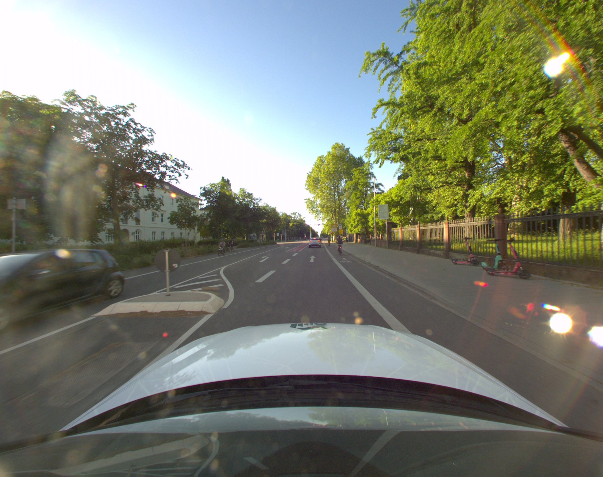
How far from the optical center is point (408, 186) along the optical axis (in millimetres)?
17055

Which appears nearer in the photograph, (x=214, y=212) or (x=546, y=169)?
(x=546, y=169)

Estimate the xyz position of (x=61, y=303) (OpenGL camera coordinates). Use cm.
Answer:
(-522, -139, -483)

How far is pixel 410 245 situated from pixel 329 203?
44.1m

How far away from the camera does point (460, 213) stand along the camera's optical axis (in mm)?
15232

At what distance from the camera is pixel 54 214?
16457 mm

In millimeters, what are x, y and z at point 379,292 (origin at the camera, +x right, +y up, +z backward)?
(2088, -1534, -6369)

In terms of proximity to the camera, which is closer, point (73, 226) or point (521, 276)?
point (521, 276)

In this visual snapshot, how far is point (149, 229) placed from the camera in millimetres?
45833

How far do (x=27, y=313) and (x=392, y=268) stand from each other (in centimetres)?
1096

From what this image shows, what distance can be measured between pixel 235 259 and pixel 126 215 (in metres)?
7.88

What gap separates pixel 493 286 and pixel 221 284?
26.5ft

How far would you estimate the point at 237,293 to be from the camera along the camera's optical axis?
6.42m

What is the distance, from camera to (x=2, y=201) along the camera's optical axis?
15.7m

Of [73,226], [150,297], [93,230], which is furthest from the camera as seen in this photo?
[93,230]

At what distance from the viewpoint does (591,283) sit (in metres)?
5.71

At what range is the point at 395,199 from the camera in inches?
915

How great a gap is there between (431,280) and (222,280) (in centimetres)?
731

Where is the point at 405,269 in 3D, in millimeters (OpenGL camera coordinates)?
(4335, -1390, -9790)

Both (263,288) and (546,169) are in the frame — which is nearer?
(263,288)

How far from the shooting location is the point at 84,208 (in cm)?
1546

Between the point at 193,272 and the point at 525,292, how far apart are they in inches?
470

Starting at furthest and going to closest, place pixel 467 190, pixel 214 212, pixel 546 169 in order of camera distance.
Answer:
pixel 214 212 → pixel 467 190 → pixel 546 169
